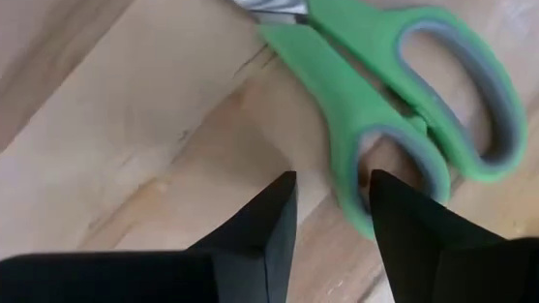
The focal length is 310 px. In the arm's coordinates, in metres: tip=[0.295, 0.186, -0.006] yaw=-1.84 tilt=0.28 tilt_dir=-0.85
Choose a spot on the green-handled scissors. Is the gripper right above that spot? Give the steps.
Green-handled scissors: at (393, 80)
Spot straight below the gripper: (332, 182)
Gap right in the image ≈ 0.018 m
Gap up in the image ≈ 0.035 m
Image right, in the arm's axes = (cos(yaw), sin(yaw)) = (cos(-1.84), sin(-1.84)) = (-0.266, -0.964)
Image up, in the arm's axes = (-sin(yaw), cos(yaw)) = (0.964, -0.266)
Move = gap right × image right + gap up × image up = 0.018 × (-0.266, -0.964) + 0.035 × (0.964, -0.266) = (0.029, -0.027) m
New position = tip + move = (0.295, 0.186) + (0.029, -0.027) = (0.324, 0.159) m
Length of the move = √(0.029² + (-0.027)²) = 0.040 m
Lined up (within 0.02 m)? 0.040 ≥ 0.02, so no
